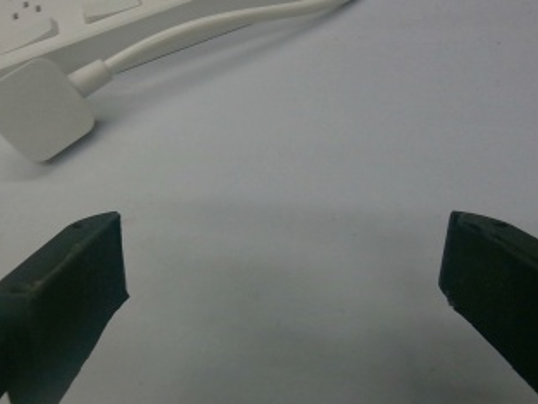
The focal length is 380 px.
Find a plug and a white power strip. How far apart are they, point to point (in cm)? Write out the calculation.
Plug: at (33, 107), depth ≈ 15.9 cm
White power strip: at (0, 33), depth ≈ 19.6 cm
Gap across the image ≈ 6.2 cm
Depth gap = 19.6 - 15.9 = 3.7 cm
Distance = √(gap across the image² + depth gap²) = √(6.2² + 3.7²) = 7.2 cm
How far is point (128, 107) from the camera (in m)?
0.19
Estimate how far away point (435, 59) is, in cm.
17.9
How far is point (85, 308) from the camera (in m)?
0.08
